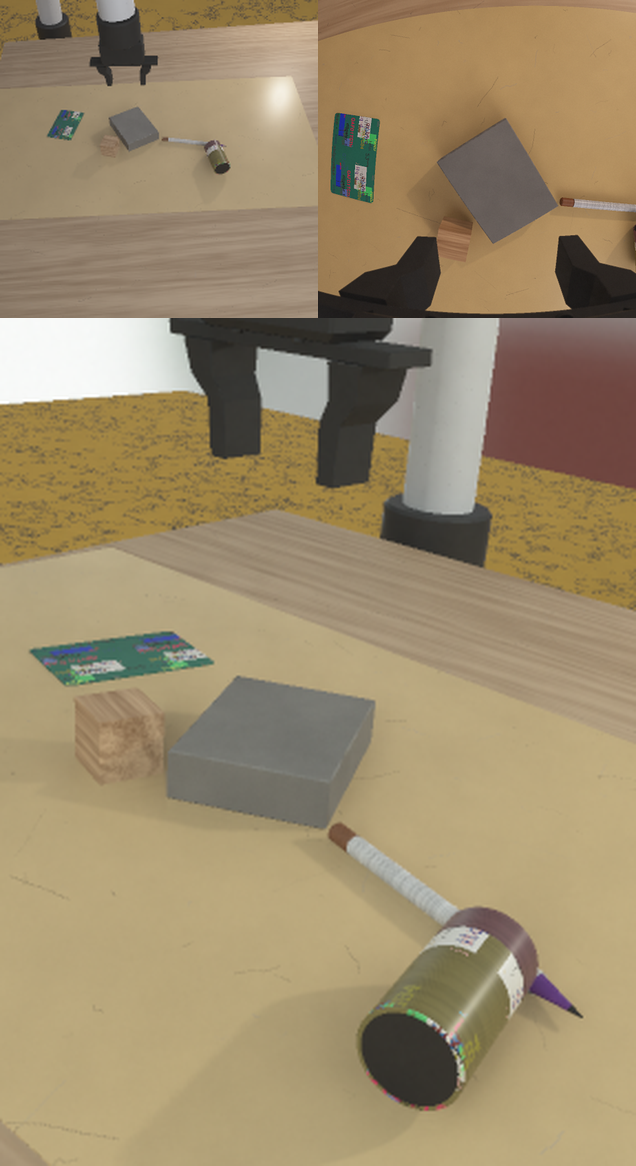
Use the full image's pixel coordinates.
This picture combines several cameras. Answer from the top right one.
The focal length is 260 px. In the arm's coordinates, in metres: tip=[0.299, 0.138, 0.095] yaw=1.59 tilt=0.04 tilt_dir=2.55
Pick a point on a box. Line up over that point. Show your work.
Box: at (497, 181)
Spot straight below the gripper: (493, 188)
Error right in the picture: about 0.003 m
Error up in the picture: about 0.005 m
Picture right, in the arm's axes = (cos(yaw), sin(yaw)) = (cos(1.59), sin(1.59)) = (-0.019, 1.000)
Picture up, in the arm's axes = (-sin(yaw), cos(yaw)) = (-1.000, -0.019)
Move = error right * picture right + error up * picture up = 0.003 * (-0.019, 1.000) + 0.005 * (-1.000, -0.019) = (-0.005, 0.003) m
Target = tip + move = (0.299, 0.138) + (-0.005, 0.003) = (0.294, 0.141) m
Length of the move = sqrt((-0.005)^2 + 0.003^2) = 0.006 m
Lined up before the move (within 0.02 m)? 0.006 < 0.02, so yes
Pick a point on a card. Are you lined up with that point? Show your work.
Card: at (354, 156)
Spot straight below the gripper: (493, 188)
Error right in the picture: about -0.141 m
Error up in the picture: about 0.026 m
Picture right, in the arm's axes = (cos(yaw), sin(yaw)) = (cos(1.59), sin(1.59)) = (-0.019, 1.000)
Picture up, in the arm's axes = (-sin(yaw), cos(yaw)) = (-1.000, -0.019)
Move = error right * picture right + error up * picture up = -0.141 * (-0.019, 1.000) + 0.026 * (-1.000, -0.019) = (-0.023, -0.141) m
Target = tip + move = (0.299, 0.138) + (-0.023, -0.141) = (0.276, -0.003) m
Length of the move = sqrt((-0.023)^2 + (-0.141)^2) = 0.143 m
Lined up (within 0.02 m)? 0.143 >= 0.02, so no
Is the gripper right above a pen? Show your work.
Pen: at (607, 205)
Spot straight below the gripper: (493, 188)
Error right in the picture: about 0.113 m
Error up in the picture: about -0.027 m
Picture right, in the arm's axes = (cos(yaw), sin(yaw)) = (cos(1.59), sin(1.59)) = (-0.019, 1.000)
Picture up, in the arm's axes = (-sin(yaw), cos(yaw)) = (-1.000, -0.019)
Move = error right * picture right + error up * picture up = 0.113 * (-0.019, 1.000) + (-0.027) * (-1.000, -0.019) = (0.025, 0.114) m
Target = tip + move = (0.299, 0.138) + (0.025, 0.114) = (0.324, 0.252) m
Length of the move = sqrt(0.025^2 + 0.114^2) = 0.117 m
Lined up (within 0.02 m)? 0.117 >= 0.02, so no
